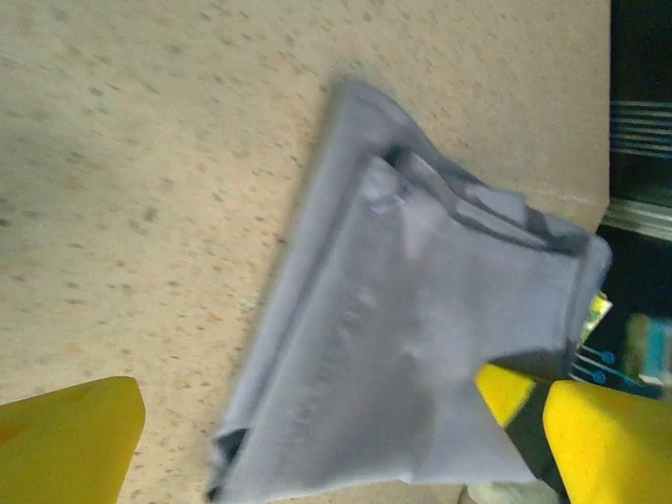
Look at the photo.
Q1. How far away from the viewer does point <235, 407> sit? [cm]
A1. 20.3 centimeters.

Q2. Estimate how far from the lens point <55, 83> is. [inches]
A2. 4.4 inches.

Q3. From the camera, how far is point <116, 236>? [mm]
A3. 137 millimeters.

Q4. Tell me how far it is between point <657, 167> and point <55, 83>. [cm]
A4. 75.8 centimeters.

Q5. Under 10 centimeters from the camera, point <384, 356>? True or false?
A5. False.

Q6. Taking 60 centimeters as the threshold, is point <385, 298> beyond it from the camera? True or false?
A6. False.

